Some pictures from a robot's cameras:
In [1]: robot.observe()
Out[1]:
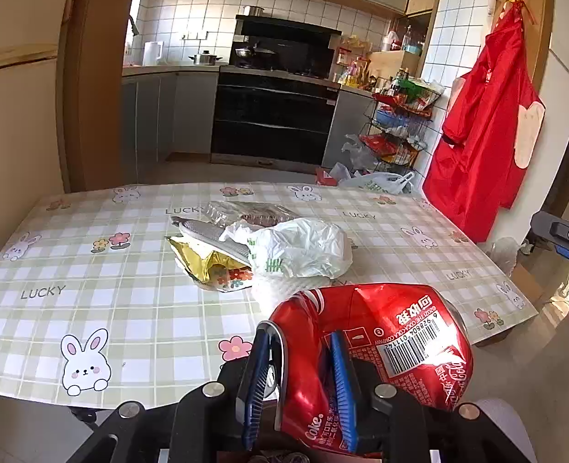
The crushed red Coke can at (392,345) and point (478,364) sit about 123.7 centimeters from each other.
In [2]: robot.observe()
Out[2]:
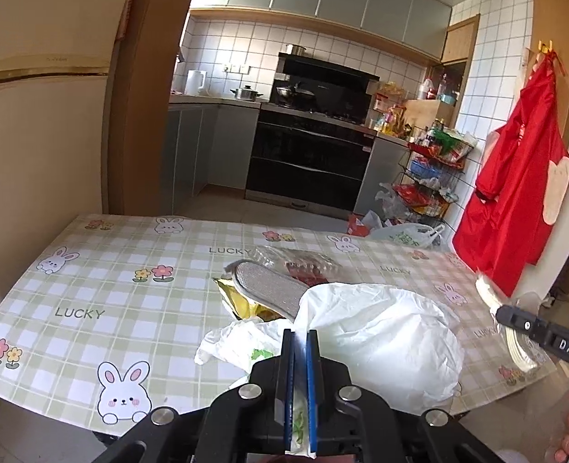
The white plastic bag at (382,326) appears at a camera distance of 13.7 centimeters.
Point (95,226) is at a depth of 59.4 centimeters.
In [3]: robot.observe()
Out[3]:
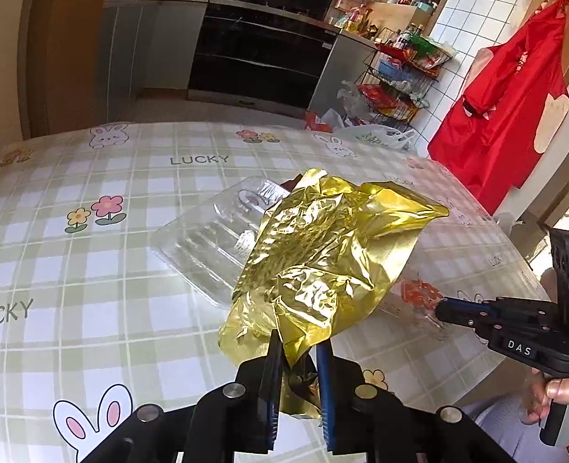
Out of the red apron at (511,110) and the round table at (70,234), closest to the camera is the round table.
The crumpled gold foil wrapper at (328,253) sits 12.3 centimeters from the camera.
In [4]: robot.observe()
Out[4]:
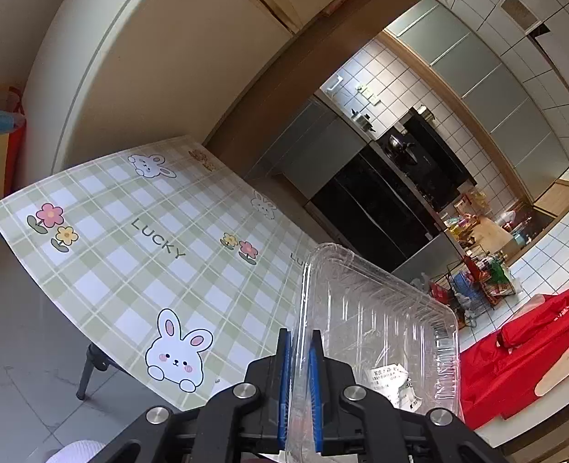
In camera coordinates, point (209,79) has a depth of 59.8 centimeters.
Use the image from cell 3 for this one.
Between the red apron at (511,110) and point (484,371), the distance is 87.6 centimeters.
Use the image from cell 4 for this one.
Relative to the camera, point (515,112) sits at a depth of 169.4 centimeters.
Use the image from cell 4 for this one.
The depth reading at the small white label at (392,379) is 14.7 centimeters.
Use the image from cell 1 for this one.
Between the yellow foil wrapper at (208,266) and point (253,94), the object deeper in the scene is point (253,94).
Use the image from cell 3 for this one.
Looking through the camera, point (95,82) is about 85.2 centimeters away.
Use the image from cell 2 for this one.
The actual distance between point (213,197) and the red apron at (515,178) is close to 201.9 centimeters.
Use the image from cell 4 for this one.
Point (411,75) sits 223.7 centimeters from the camera.
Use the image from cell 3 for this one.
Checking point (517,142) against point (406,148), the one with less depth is point (517,142).
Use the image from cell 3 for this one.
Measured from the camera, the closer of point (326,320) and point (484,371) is point (326,320).
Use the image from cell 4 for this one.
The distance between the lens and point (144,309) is 29.3 centimeters.
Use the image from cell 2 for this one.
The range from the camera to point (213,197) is 222.0 centimeters.
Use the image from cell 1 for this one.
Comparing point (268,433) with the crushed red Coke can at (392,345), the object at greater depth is point (268,433).
